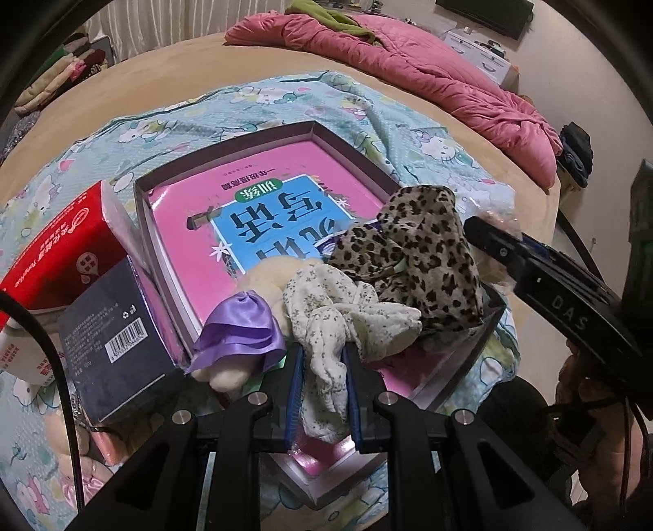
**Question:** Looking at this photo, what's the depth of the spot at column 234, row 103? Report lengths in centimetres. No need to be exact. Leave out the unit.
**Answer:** 33

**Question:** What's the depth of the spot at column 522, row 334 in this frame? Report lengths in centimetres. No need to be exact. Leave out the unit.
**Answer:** 23

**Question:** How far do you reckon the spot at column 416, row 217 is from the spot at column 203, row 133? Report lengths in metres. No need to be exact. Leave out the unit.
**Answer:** 0.32

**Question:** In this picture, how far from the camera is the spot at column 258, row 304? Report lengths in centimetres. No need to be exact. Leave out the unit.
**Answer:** 11

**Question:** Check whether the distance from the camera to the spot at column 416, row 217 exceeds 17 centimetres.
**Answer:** Nope.

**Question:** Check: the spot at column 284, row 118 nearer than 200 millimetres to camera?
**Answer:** Nope.

